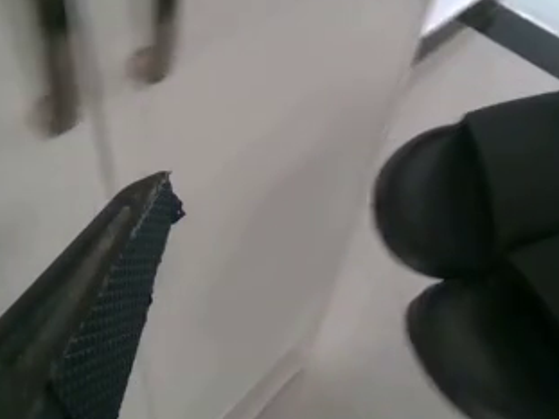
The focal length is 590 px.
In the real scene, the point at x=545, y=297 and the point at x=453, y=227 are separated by 5.6 cm, point to point.
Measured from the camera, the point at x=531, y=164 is 28.0 cm away.
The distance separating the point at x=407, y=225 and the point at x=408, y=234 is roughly 0.5 cm.
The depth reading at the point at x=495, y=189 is 28.1 cm.
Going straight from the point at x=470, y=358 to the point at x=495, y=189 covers 8.4 cm.
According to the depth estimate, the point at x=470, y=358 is 27.6 cm from the camera.
